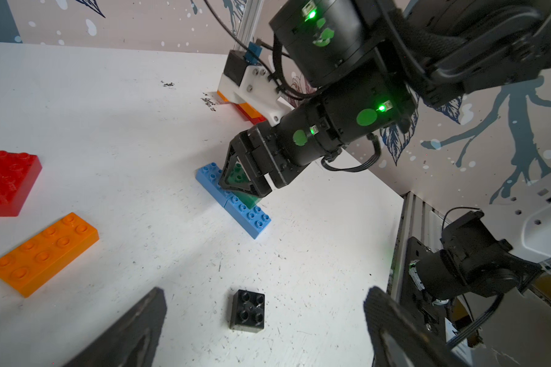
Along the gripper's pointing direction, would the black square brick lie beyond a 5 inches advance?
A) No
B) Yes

A

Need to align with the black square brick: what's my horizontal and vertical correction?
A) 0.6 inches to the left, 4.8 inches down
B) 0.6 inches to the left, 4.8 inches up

A

